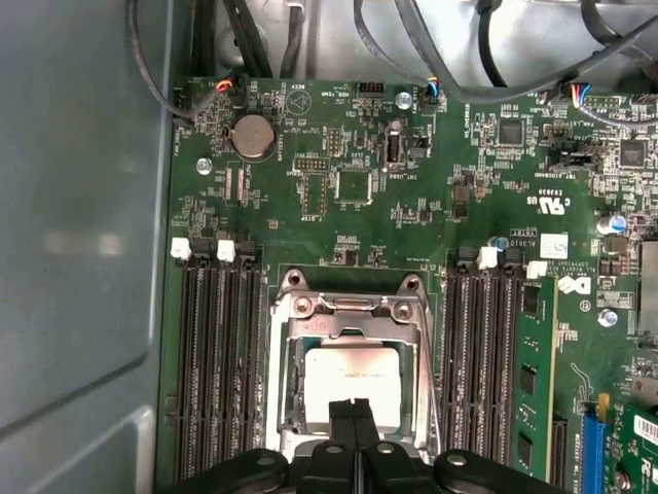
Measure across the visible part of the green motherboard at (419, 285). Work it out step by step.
Physical size: about 22.5 cm
Opposite edges: (166, 282), (642, 289)
Size in the image = sqrt((642 - 166)^2 + (289 - 282)^2) = 476 px
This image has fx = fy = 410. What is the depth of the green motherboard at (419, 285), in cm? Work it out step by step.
Depth = focal length * physical size / size in the image = 410 * 22.5 / 476 = 19.4 cm
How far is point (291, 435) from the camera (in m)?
0.18
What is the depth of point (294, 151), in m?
0.20
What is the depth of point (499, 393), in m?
0.19
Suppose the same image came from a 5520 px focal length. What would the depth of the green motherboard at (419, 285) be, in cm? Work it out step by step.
Depth = focal length * physical size / size in the image = 5520 * 22.5 / 476 = 260.9 cm
